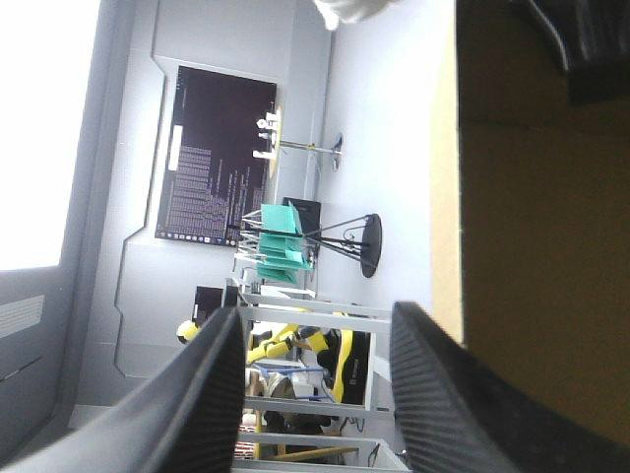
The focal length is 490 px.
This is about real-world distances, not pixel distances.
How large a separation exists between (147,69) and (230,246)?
2.312 m

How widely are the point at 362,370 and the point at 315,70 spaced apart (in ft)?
13.398

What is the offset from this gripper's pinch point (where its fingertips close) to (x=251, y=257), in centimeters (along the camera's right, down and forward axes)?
(-44.4, 30.4, 346.8)

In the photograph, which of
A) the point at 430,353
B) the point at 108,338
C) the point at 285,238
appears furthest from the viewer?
the point at 108,338

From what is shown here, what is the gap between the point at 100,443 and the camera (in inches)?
2.58

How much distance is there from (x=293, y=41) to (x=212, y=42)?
991 mm

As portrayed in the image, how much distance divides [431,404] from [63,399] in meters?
6.077

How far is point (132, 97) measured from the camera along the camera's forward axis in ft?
18.739

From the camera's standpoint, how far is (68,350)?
528.7 centimetres

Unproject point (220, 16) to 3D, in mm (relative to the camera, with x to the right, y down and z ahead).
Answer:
(-1100, -2386, 5960)

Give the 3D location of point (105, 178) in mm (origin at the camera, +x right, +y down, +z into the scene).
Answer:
(-2320, -378, 5530)

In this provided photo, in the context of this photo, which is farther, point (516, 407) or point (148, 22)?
point (148, 22)

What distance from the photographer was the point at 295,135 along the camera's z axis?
5.911m

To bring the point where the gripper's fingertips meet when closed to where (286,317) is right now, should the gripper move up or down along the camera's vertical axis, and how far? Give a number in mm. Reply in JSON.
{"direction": "down", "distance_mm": 331}

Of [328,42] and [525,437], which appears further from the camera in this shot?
[328,42]

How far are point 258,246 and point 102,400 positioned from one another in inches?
123.87

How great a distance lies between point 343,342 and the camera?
10.189 feet

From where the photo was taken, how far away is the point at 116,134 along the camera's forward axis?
5.616 metres

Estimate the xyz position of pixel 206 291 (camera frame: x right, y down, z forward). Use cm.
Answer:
(-121.8, 91.4, 564.3)

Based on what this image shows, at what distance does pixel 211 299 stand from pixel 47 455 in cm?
577.3

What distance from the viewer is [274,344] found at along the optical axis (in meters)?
3.287

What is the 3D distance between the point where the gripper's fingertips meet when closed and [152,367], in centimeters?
584.8

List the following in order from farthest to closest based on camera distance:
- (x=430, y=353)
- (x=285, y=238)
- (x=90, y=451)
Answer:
1. (x=285, y=238)
2. (x=430, y=353)
3. (x=90, y=451)

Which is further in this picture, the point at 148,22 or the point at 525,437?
the point at 148,22

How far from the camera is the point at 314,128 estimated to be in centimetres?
594.6

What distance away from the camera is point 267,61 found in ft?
19.632

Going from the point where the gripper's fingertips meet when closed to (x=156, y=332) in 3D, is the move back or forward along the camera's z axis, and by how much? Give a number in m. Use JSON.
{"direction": "forward", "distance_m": 5.360}
